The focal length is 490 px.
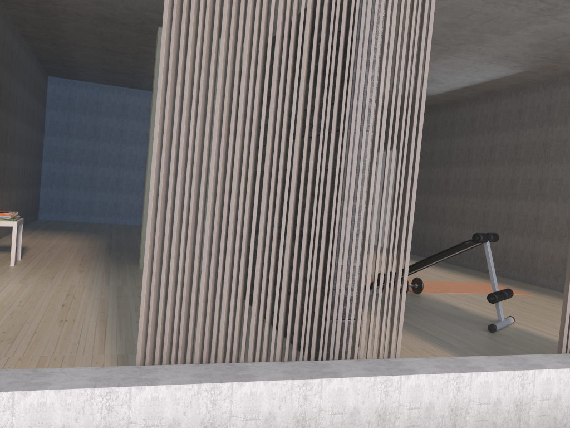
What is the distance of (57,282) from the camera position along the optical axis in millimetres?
4169

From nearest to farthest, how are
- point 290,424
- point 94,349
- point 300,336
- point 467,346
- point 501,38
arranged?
1. point 290,424
2. point 94,349
3. point 300,336
4. point 467,346
5. point 501,38

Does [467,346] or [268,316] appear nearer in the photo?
[268,316]

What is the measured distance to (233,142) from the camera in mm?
1864

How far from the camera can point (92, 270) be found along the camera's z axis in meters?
4.88

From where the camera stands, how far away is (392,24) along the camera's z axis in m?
2.03

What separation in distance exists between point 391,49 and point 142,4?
4014mm

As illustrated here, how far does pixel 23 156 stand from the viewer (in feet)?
24.9

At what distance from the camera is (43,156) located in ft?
31.4

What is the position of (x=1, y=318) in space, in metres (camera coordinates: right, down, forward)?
(-1.74, 0.64, 3.04)

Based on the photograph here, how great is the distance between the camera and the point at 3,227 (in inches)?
259

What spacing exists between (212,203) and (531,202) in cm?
611

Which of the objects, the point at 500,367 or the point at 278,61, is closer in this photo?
the point at 278,61

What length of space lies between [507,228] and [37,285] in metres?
6.10

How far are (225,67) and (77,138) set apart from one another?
29.0 feet

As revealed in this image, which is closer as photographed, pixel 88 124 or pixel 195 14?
pixel 195 14

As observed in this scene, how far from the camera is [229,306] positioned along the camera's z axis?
6.31ft

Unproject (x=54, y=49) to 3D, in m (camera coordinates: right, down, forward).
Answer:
(-3.47, -2.47, 7.43)

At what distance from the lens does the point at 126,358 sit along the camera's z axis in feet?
8.35

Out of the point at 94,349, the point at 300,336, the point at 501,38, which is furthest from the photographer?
the point at 501,38

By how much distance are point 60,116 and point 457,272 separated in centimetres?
780

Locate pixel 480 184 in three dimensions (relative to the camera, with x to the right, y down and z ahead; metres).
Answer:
(3.05, -0.47, 7.73)

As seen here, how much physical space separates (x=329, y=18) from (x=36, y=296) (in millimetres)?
2846
